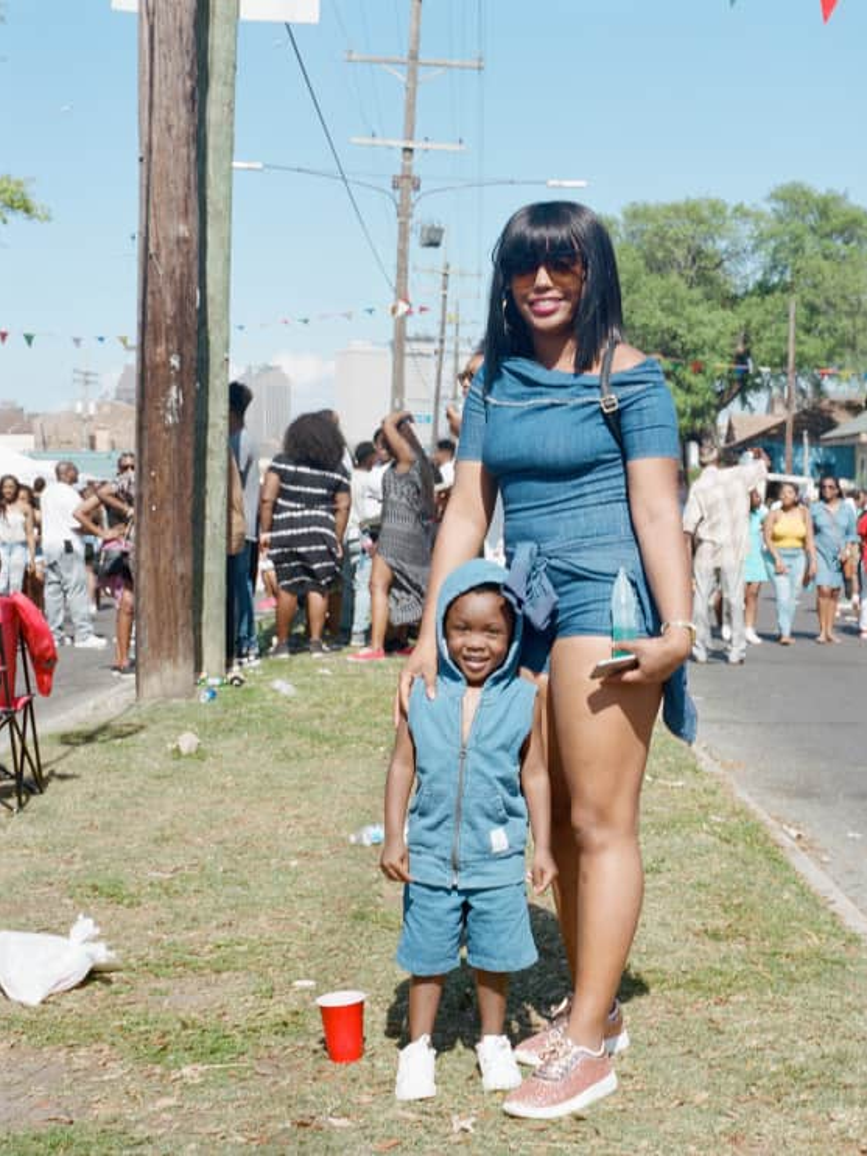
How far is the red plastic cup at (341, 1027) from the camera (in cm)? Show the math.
Endpoints: (341, 990), (341, 1064)
True size ≈ 18.0 cm
Size in the image = 1064 - 990 = 74 px
Focal length ≈ 1680 px
Depth = focal length * true size / size in the image = 1680 * 18.0 / 74 = 408.6 cm
